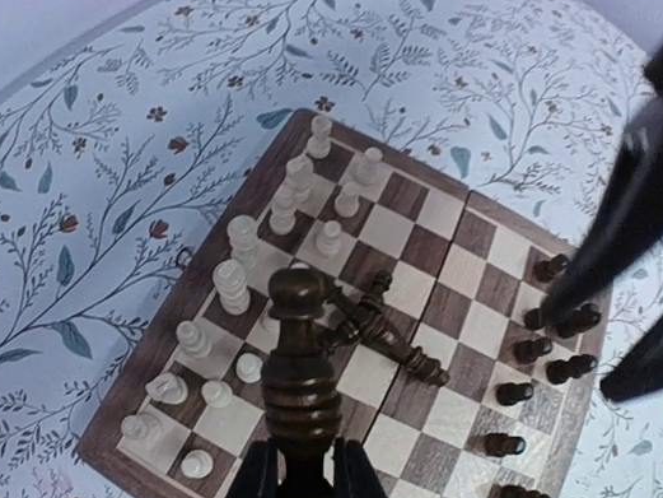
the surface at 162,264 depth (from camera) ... 0.28 m
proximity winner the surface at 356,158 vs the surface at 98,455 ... the surface at 98,455
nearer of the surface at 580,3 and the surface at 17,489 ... the surface at 17,489
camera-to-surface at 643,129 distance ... 0.11 m
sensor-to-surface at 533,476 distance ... 0.23 m
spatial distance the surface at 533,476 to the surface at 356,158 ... 0.25 m
